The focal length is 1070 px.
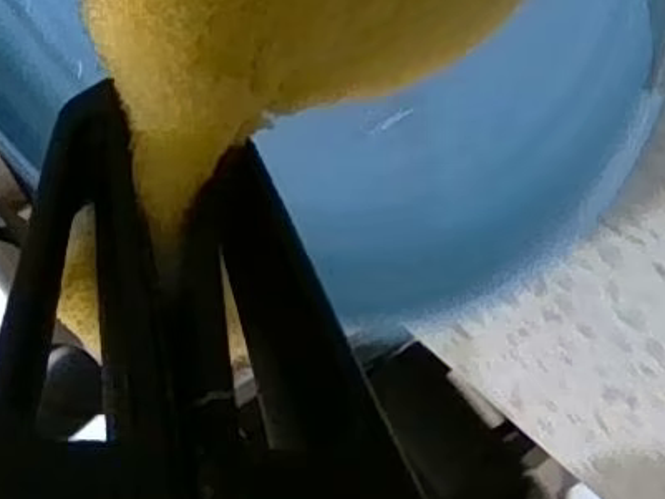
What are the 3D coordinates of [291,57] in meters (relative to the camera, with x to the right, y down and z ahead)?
(-0.004, -0.019, 0.105)

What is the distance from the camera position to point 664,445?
0.659ft

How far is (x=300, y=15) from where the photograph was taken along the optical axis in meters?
0.104

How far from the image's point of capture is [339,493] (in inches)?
3.28

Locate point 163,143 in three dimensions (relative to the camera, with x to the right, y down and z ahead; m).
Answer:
(-0.016, -0.010, 0.101)

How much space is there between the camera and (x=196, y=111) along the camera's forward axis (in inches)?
3.96

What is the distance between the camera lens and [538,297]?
0.670 ft

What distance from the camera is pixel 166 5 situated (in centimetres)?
9.9

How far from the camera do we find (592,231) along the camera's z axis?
18.9cm

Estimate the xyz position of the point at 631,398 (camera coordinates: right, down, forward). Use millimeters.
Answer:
(48, 24, 201)

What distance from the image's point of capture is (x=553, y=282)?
0.657ft

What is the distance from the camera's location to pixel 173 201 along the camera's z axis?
102 mm
